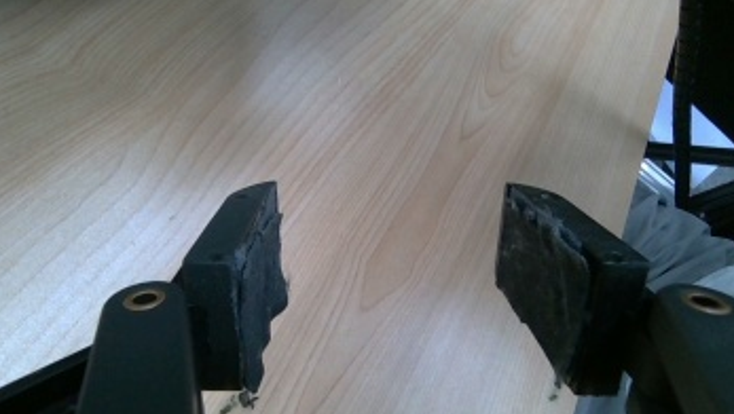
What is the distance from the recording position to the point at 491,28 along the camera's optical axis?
33.9 centimetres

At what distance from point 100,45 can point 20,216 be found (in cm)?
9.1

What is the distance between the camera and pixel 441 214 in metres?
0.26

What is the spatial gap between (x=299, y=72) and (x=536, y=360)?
0.665 feet

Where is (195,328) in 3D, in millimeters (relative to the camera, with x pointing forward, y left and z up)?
(72, 28, -20)

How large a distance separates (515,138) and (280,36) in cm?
16.1

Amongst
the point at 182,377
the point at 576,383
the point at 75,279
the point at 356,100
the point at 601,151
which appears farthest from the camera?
the point at 601,151

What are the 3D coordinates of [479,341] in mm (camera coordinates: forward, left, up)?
(239, -57, -69)

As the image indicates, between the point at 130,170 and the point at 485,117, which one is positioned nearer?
the point at 130,170

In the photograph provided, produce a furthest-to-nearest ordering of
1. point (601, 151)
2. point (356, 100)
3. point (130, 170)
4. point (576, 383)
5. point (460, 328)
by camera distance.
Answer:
1. point (601, 151)
2. point (356, 100)
3. point (460, 328)
4. point (130, 170)
5. point (576, 383)

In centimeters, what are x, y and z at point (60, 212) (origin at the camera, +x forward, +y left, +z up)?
(18.0, 12.5, -0.2)

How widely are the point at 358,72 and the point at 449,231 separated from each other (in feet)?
0.35

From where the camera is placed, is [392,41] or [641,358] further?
[392,41]

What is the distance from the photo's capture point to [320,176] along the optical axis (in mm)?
236

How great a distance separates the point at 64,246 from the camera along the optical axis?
177 mm

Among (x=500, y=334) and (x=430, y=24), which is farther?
(x=430, y=24)

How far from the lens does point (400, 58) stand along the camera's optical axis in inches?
11.43

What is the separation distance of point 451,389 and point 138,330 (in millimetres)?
190

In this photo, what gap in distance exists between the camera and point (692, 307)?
6.8 centimetres

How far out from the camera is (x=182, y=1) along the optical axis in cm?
24.1

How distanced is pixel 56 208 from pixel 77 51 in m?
0.08

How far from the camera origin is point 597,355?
77 mm

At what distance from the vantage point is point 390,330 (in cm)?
22.0
